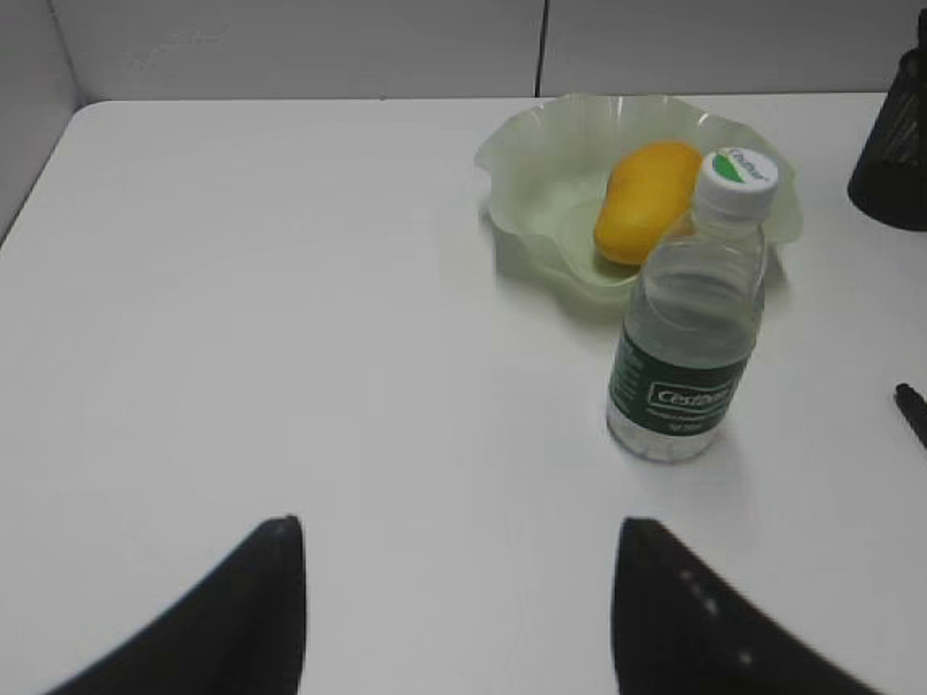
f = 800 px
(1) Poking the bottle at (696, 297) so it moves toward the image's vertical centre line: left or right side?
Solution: Right
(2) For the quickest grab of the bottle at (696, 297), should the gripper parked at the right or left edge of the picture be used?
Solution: Right
